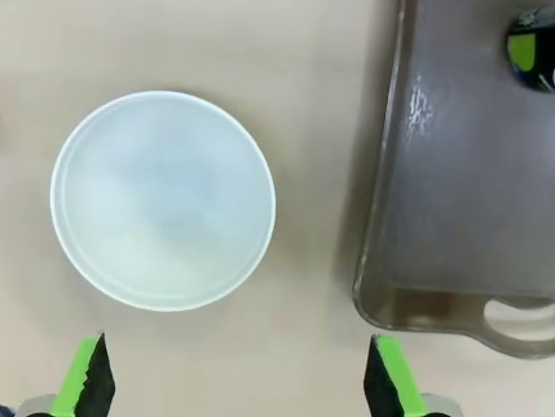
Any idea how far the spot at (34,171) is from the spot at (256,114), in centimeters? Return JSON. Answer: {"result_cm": 14.1}
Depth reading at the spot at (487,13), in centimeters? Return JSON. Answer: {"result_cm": 24.9}
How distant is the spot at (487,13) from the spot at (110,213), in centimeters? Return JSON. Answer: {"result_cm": 26.0}
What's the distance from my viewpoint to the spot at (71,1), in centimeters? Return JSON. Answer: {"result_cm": 23.5}
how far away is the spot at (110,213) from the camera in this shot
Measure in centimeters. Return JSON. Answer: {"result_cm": 27.2}
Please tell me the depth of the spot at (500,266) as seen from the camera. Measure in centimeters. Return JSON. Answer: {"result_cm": 29.7}
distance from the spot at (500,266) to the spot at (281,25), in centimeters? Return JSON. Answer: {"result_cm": 21.1}
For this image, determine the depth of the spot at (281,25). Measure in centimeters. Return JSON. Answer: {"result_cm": 24.9}
